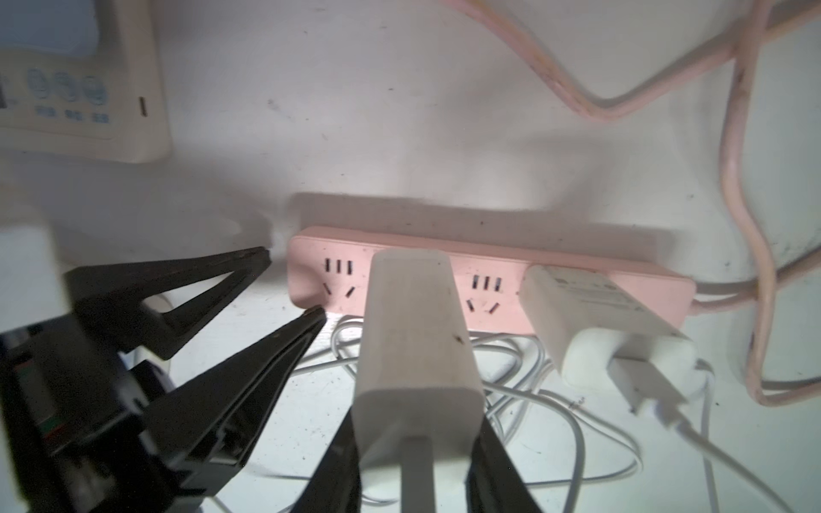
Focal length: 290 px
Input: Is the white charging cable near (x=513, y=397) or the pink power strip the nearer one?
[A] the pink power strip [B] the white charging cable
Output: [A]
